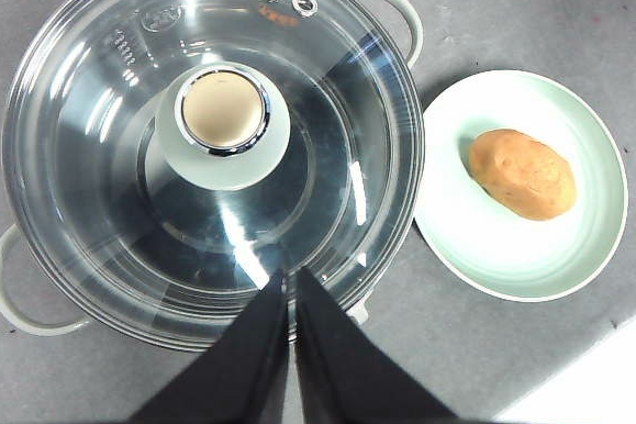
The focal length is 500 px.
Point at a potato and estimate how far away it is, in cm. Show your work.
Pixel: (520, 170)
Endpoints: (503, 203), (543, 144)
Apparent size = sqrt((543 - 503)^2 + (203 - 144)^2) = 71 px
Actual size ≈ 6.0 cm
Distance from the camera = focal length * actual size / apparent size = 500 * 6.0 / 71 = 42.3 cm
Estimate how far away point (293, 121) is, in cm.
41.1
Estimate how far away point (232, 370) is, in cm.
7.9
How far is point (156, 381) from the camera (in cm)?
39.5
